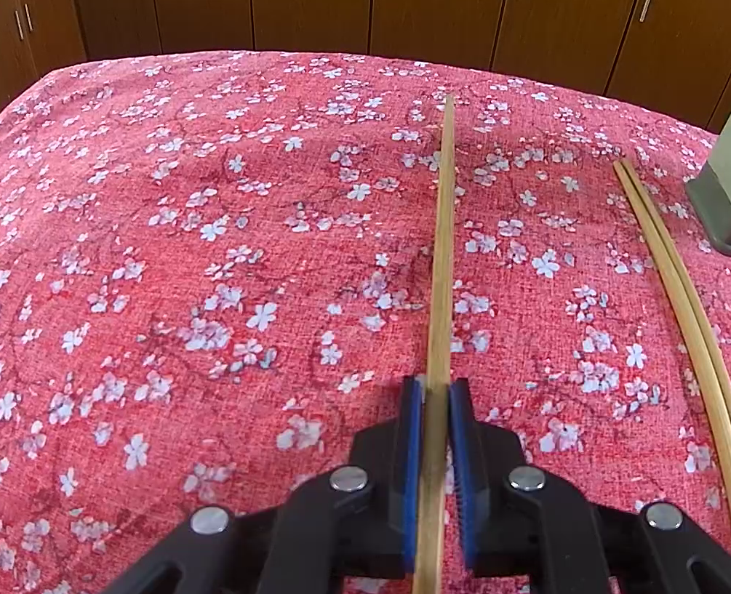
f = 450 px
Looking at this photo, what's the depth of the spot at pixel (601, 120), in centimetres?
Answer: 23.0 cm
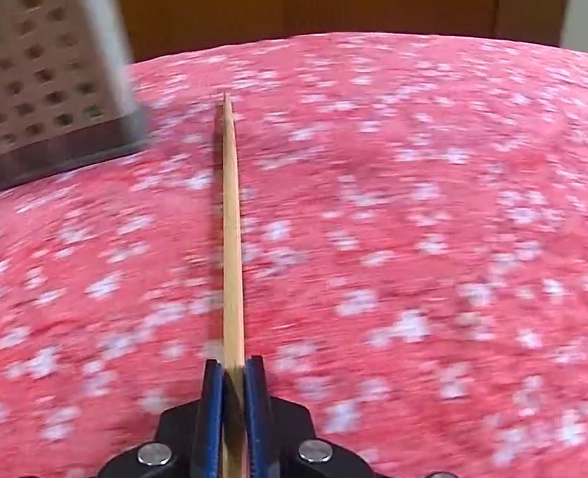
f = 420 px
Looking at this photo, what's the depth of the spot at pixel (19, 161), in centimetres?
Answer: 19.5 cm
